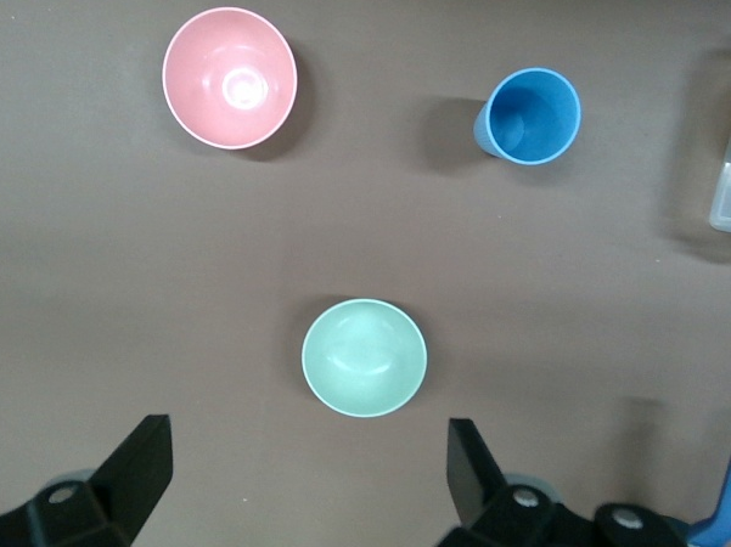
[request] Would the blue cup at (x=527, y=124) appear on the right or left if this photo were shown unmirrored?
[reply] right
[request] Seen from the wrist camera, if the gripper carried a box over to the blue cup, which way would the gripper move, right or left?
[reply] right
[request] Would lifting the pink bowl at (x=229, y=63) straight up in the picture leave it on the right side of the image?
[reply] no
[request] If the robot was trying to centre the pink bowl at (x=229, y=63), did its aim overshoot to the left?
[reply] no
